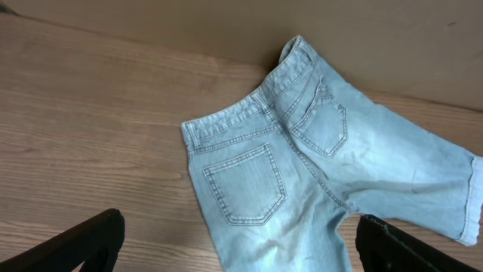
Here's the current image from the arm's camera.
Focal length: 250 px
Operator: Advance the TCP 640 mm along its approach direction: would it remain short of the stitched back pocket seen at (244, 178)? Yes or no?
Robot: No
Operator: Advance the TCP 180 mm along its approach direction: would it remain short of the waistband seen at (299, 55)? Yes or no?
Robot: Yes
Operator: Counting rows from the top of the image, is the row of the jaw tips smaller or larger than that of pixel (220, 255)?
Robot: The row number is smaller for the jaw tips.
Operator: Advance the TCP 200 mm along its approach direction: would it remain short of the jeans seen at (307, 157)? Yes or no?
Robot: Yes
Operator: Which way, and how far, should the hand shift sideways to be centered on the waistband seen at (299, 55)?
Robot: From here, 4 in to the right.
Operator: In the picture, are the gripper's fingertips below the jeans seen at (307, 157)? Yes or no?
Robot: Yes.
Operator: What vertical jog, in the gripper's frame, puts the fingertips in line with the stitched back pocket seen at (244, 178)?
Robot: Go 8 in down.
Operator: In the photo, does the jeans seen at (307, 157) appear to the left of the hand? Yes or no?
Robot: No
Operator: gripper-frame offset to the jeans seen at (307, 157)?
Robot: Shift 5 in to the right, 7 in down and 14 in forward.
